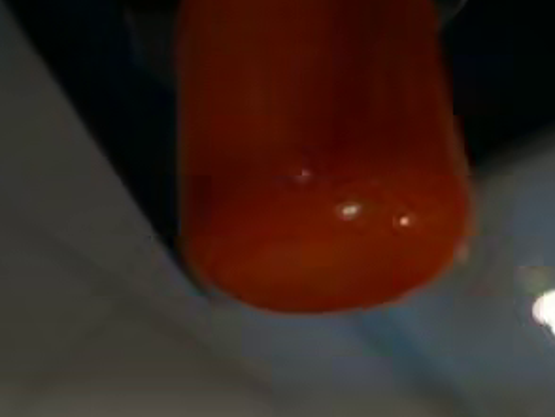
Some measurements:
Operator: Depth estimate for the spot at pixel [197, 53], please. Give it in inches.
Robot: around 2.6 in
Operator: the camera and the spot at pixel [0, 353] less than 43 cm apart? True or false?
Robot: false
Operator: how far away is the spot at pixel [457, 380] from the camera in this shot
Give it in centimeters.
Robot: around 100.0 cm
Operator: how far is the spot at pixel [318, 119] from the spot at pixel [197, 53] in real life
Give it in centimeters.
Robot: around 1.4 cm
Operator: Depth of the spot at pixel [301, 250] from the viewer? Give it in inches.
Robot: around 2.4 in
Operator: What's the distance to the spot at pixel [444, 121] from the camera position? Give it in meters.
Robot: around 0.066 m
